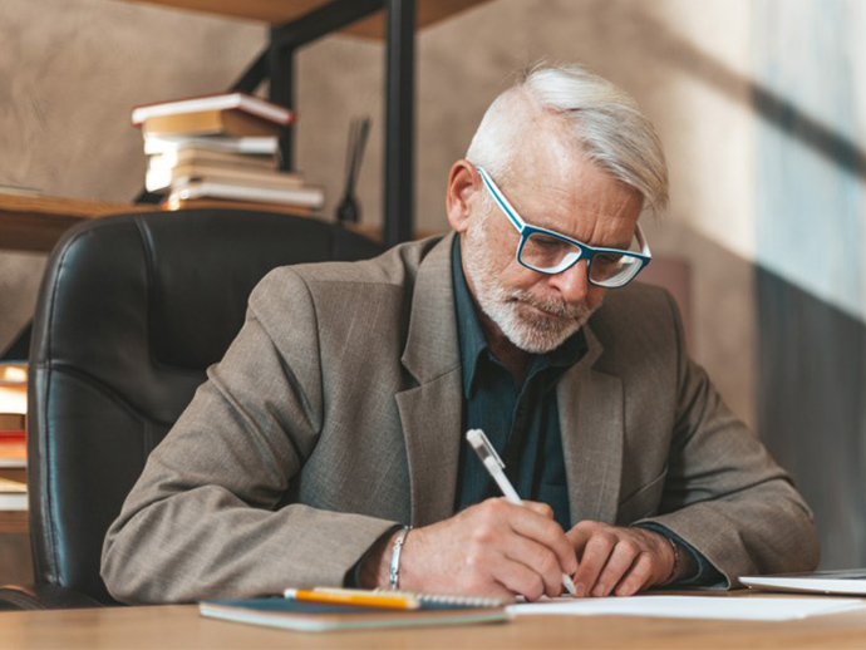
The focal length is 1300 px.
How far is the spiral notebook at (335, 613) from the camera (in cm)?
87.8
